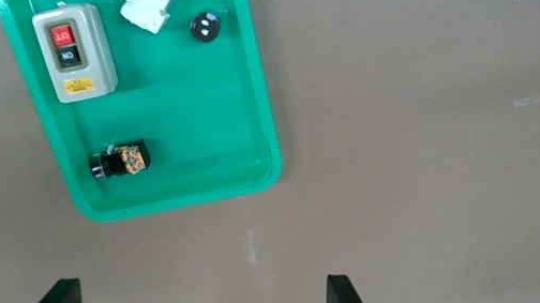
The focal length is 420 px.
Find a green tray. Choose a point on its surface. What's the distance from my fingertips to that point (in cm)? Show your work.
Where the fingertips would meet: at (206, 284), depth ≈ 16.4 cm
Green tray: at (190, 96), depth ≈ 50.0 cm
Forward = object depth - fingertip depth = 50.0 - 16.4 = 33.6 cm
Right of the fingertips ≈ -4.1 cm
Down from the fingertips ≈ -9.9 cm
Total distance = √(forward² + right² + down²) = √(33.6² + (-4.1)² + (-9.9)²) = 35.3 cm
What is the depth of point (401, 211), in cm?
55.1
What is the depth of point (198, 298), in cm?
60.1
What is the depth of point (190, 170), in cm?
53.2
